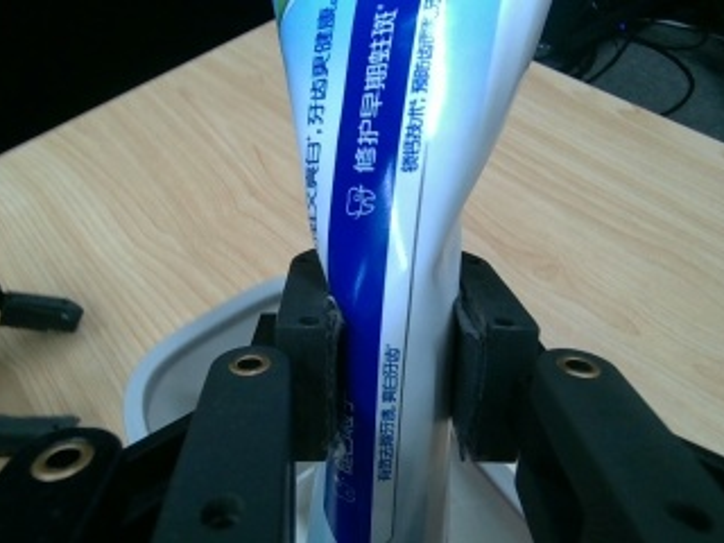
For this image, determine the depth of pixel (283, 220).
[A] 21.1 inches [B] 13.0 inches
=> B
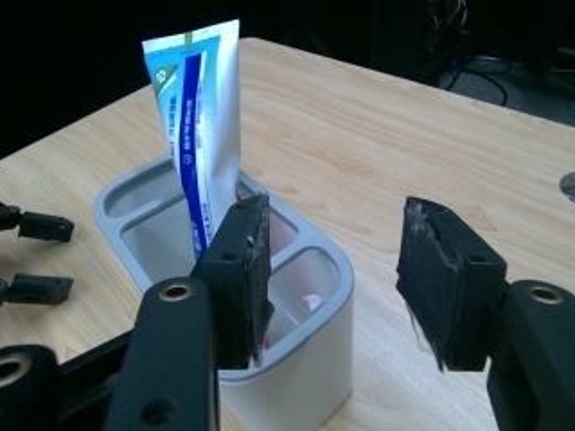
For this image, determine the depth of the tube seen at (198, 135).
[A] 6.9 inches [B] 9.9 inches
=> A
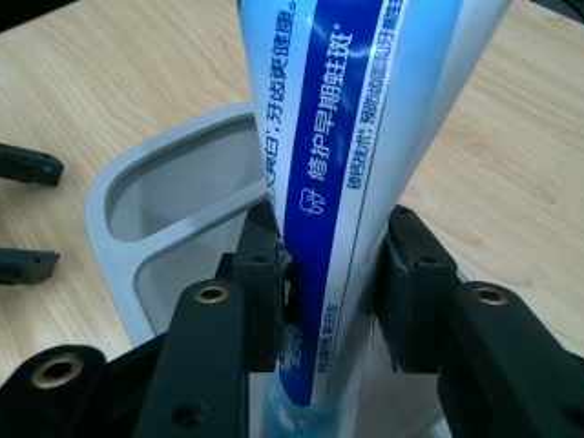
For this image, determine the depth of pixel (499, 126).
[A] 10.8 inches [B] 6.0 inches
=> A
